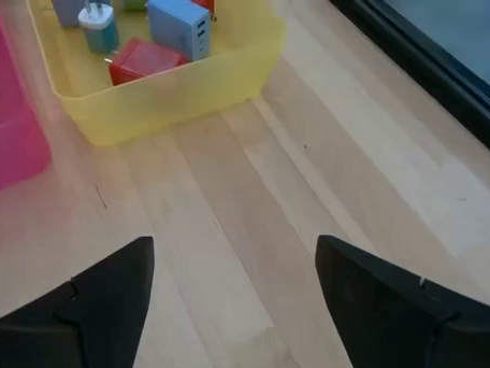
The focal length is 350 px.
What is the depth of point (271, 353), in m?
0.22
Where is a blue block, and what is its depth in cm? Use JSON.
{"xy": [178, 19], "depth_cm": 31.6}
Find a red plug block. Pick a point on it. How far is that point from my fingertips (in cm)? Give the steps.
Where the fingertips would meet: pixel (240, 252), depth ~ 10.9 cm
Red plug block: pixel (142, 59), depth ~ 31.1 cm
Ahead = object depth - fingertip depth = 31.1 - 10.9 = 20.2 cm
Right of the fingertips ~ -6.8 cm
Down from the fingertips ~ -13.7 cm
Total distance = sqrt(ahead**2 + right**2 + down**2) = sqrt(20.2**2 + (-6.8)**2 + (-13.7)**2) = 25.3 cm
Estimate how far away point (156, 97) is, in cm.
26.9
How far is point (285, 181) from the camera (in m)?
0.28
